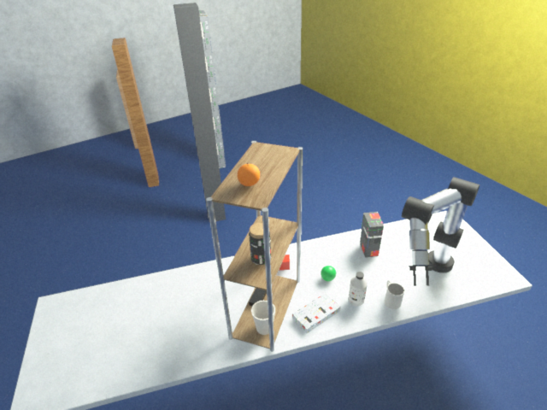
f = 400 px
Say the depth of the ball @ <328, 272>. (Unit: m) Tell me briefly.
Around 1.63 metres.
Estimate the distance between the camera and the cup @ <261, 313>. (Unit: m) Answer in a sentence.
The depth is 1.48 metres.
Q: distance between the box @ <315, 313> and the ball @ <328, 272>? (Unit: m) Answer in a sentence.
My estimate is 0.19 metres.
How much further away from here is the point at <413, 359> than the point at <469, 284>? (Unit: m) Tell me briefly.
by 0.49 metres
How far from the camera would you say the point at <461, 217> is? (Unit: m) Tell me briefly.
About 1.54 metres.
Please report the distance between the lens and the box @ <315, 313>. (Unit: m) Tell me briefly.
About 1.51 metres from the camera.
